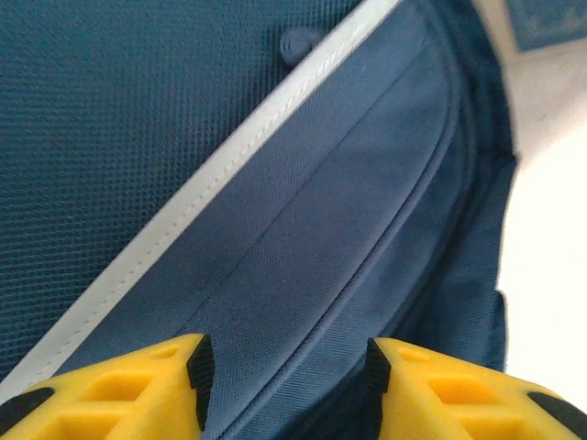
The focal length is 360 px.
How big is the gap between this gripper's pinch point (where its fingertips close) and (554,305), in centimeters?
21.1

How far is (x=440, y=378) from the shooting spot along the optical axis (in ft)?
0.23

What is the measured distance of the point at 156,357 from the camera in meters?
0.08

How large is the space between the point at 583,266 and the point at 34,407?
28.8 cm

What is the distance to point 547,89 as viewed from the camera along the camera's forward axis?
22.1cm

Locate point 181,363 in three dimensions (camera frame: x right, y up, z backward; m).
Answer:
(-0.022, -0.029, -0.074)

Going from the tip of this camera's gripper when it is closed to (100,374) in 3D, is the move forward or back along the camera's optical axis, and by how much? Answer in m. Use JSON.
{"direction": "back", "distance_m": 0.024}

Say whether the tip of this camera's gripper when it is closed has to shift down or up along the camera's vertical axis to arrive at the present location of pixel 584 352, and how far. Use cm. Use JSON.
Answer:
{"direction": "down", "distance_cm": 4.9}

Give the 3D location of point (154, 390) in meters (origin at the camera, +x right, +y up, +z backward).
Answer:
(-0.024, -0.030, -0.064)

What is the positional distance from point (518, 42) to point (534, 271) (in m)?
0.14

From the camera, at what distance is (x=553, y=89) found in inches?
8.75

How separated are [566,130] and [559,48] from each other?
5.1 cm

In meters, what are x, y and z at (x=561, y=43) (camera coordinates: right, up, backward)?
(0.170, 0.111, -0.221)

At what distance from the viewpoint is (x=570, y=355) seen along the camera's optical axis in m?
0.23

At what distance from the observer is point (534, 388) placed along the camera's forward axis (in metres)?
0.07

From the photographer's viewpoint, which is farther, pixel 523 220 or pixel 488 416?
pixel 523 220

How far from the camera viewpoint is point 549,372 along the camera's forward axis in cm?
22.2

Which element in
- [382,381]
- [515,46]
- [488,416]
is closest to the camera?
[488,416]

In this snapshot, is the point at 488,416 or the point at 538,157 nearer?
the point at 488,416

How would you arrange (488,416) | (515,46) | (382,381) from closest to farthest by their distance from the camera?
(488,416), (382,381), (515,46)

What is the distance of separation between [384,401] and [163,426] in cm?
4.7

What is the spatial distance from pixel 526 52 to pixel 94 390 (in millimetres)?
270

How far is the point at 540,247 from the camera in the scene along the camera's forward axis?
8.66 inches

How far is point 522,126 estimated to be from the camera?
21.6 cm

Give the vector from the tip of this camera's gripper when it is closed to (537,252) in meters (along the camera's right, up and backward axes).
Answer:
(0.153, 0.016, -0.126)
